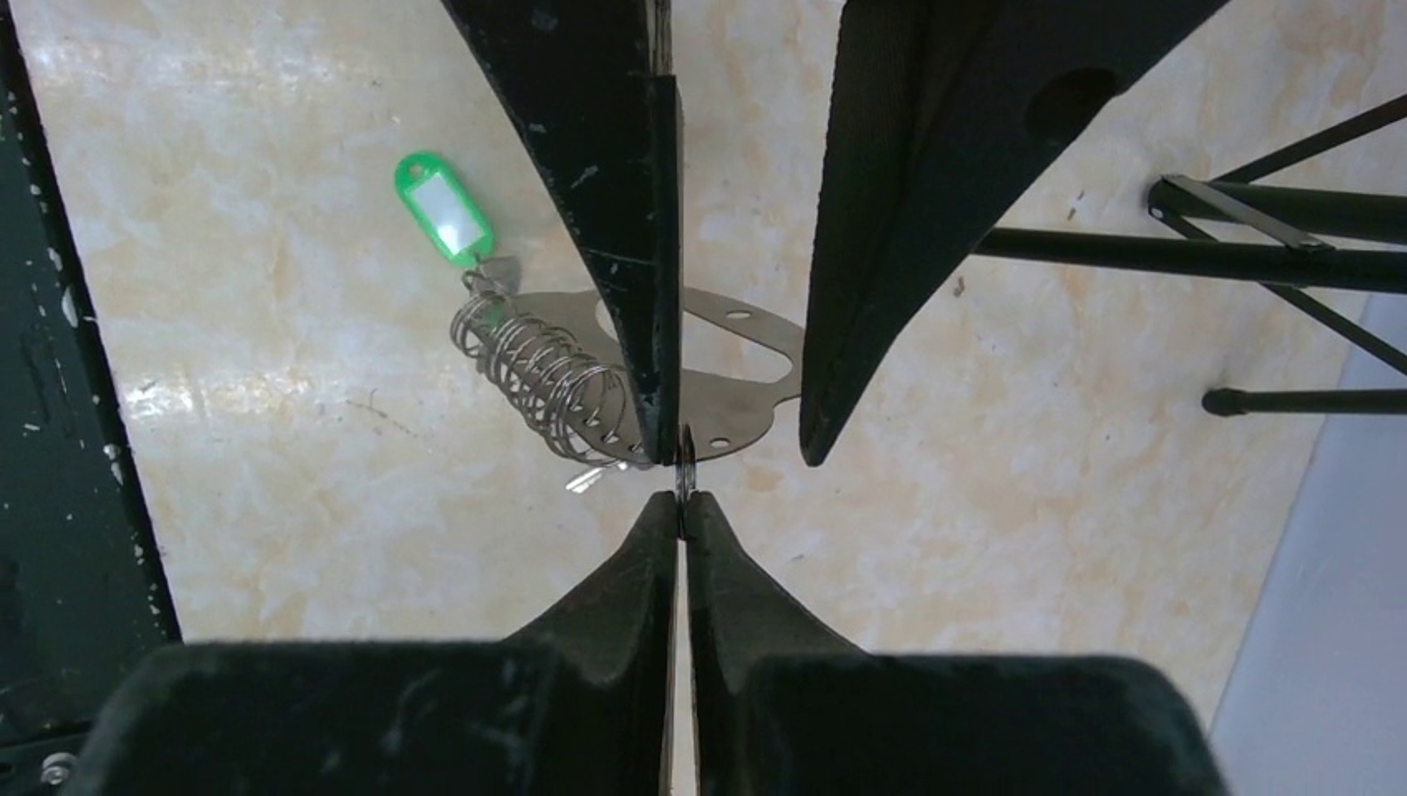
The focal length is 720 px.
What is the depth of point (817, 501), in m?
0.398
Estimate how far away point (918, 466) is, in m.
0.411
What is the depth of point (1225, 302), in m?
0.438
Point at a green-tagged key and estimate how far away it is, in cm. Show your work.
Location: (437, 199)
Endpoints: (406, 156), (480, 260)
Apparent span = sqrt((480 - 406)^2 + (260 - 156)^2) = 128 px
True span ≈ 4.8 cm
Distance from the camera = focal length * true span / apparent span = 720 * 4.8 / 128 = 27.0 cm
